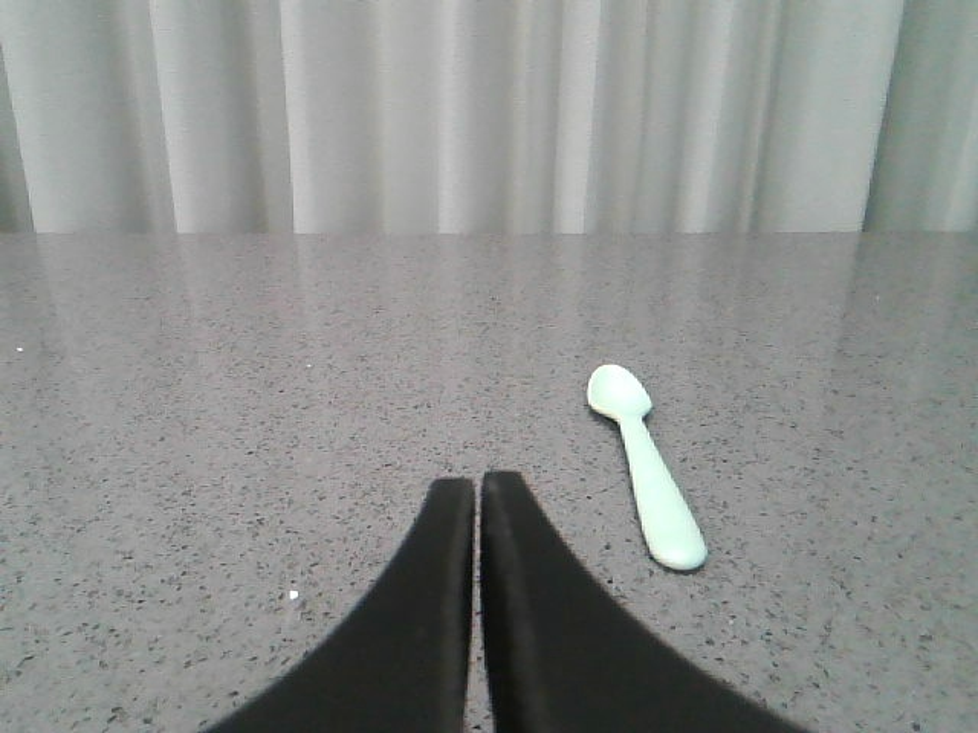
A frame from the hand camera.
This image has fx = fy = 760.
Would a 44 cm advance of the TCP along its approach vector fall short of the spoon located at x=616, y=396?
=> Nope.
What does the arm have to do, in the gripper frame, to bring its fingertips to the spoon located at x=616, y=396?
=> 0.081 m to the right, 0.104 m down, 0.256 m forward.
